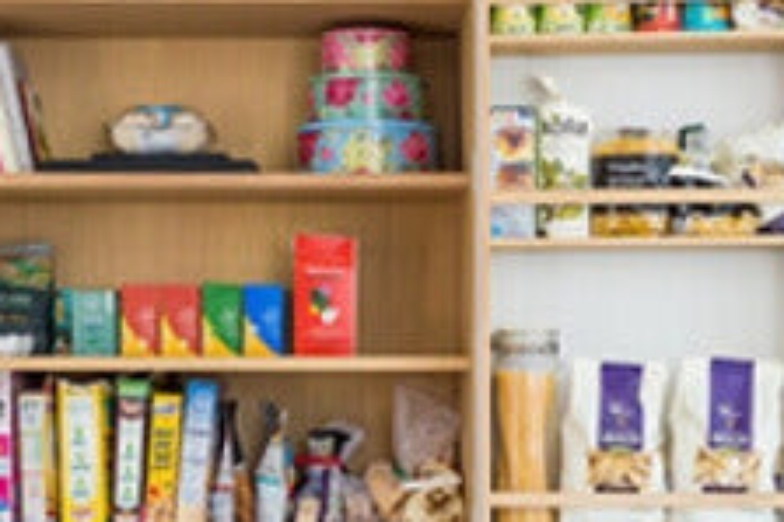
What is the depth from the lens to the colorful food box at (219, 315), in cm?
348.4
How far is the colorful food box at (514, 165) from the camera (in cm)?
319.1
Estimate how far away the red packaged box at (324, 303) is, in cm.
345.9
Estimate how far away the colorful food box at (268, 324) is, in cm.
347.5
